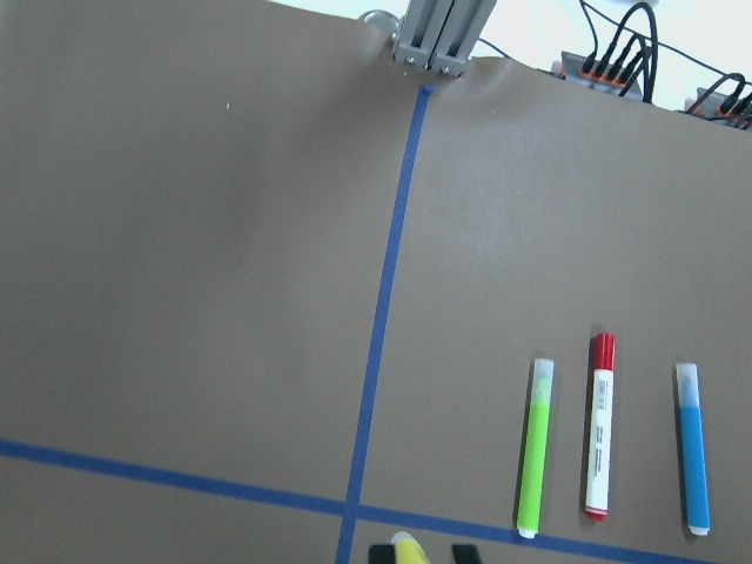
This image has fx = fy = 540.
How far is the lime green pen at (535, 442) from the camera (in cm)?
41.1
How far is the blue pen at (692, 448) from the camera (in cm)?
42.6
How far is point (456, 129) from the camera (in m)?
0.490
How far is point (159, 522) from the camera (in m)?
0.381
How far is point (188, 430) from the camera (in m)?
0.398
